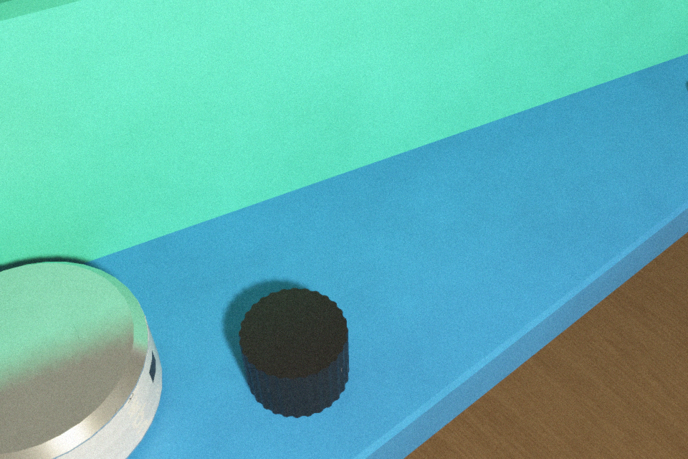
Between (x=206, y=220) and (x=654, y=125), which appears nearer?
(x=206, y=220)

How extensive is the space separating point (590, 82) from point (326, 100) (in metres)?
0.15

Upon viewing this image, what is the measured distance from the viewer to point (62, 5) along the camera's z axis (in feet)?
0.85

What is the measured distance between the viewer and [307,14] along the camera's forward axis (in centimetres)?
30.5

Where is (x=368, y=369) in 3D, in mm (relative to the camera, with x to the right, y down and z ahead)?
(9, 54, 305)

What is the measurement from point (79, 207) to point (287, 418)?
12.0cm

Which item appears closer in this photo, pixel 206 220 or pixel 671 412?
pixel 206 220

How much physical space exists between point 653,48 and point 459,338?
0.21 metres

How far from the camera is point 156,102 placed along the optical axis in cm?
30.2

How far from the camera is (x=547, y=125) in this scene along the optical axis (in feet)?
1.30

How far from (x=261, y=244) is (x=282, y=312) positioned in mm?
64

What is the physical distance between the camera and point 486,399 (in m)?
1.26

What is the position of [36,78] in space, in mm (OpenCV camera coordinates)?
(-106, -52, 274)

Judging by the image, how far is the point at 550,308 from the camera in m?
0.32

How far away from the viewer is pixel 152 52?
287 millimetres

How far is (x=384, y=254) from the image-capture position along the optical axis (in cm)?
34.3

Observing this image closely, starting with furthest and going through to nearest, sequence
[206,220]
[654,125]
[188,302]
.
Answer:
[654,125], [206,220], [188,302]

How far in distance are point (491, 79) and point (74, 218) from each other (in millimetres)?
199

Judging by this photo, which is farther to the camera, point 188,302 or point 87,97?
point 188,302

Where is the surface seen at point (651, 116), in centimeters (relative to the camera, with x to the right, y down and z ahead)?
(15.4, -5.7, 39.9)

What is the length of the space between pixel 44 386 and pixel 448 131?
0.22 m

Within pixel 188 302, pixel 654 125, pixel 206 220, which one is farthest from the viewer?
pixel 654 125

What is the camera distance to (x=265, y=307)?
0.957ft
